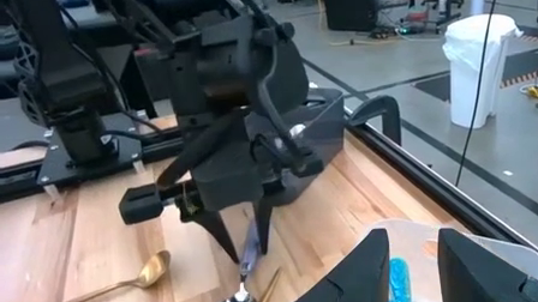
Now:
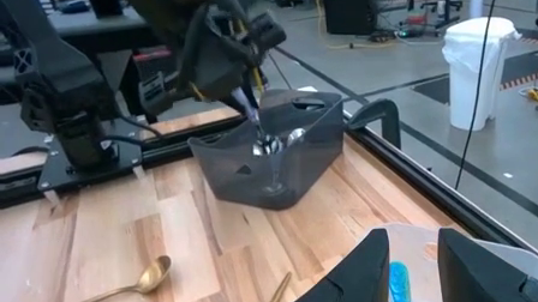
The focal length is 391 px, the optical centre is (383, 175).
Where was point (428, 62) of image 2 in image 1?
[428, 59]
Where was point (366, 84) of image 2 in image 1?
[367, 81]
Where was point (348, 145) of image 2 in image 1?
[349, 141]
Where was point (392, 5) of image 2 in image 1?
[393, 2]
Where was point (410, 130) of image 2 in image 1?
[410, 126]
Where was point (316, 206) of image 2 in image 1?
[316, 202]
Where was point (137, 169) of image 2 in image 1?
[137, 164]
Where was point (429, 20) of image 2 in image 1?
[430, 17]
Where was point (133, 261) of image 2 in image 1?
[133, 256]
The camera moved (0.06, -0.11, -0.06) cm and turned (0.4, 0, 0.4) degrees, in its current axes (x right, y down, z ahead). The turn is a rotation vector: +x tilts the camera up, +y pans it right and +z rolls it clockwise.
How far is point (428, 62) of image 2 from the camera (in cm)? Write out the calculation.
Match in image 1: (428, 59)
Lens distortion: small
Corrected for the turn = (428, 59) rotated by (-0.4, 0, -0.4) degrees = (427, 62)
Disparity in x = 427 - 428 = -1 px, too small to triangulate
Depth by eye ≈ 357.9 cm
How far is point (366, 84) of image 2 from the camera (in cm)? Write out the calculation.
Match in image 1: (367, 81)
Lens distortion: small
Corrected for the turn = (367, 81) rotated by (-0.4, 0, -0.4) degrees = (366, 84)
Disparity in x = 366 - 366 = 0 px, too small to triangulate
Depth by eye ≈ 316.7 cm
